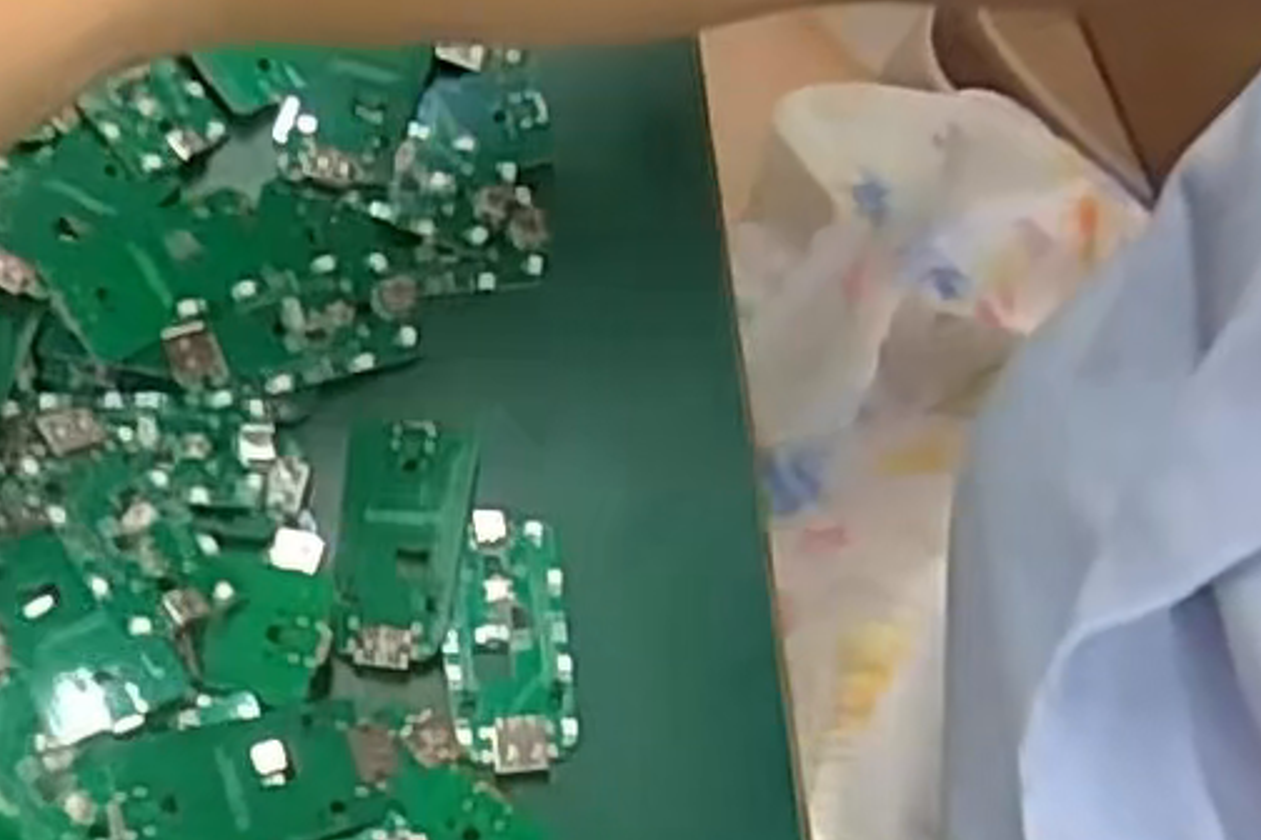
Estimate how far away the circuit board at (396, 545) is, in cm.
39.2
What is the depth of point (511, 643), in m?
0.383
